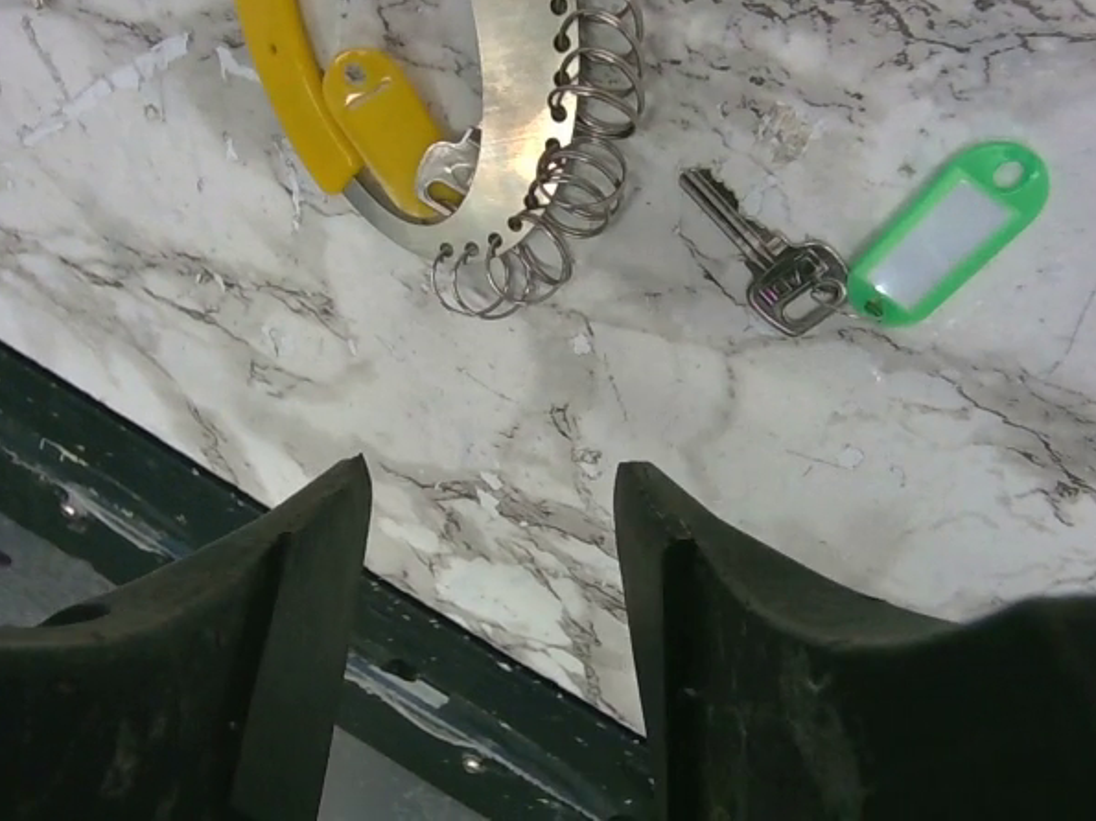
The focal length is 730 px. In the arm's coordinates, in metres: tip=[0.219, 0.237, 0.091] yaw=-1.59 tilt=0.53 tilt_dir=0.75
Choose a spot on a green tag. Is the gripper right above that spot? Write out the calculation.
Green tag: pixel (990, 190)
Going straight down, the gripper lands at: (595, 325)
Gap right in the picture ≈ 0.088 m
Gap up in the picture ≈ 0.050 m
Picture right, in the arm's axes = (cos(yaw), sin(yaw)) = (cos(-1.59), sin(-1.59)) = (-0.019, -1.000)
Picture up, in the arm's axes = (-sin(yaw), cos(yaw)) = (1.000, -0.019)
Move = gap right × picture right + gap up × picture up = 0.088 × (-0.019, -1.000) + 0.050 × (1.000, -0.019) = (0.048, -0.089) m
Target = tip + move = (0.219, 0.237) + (0.048, -0.089) = (0.267, 0.148) m
Distance to move = √(0.048² + (-0.089)²) = 0.101 m
Lined up (within 0.02 m)? 0.101 ≥ 0.02, so no
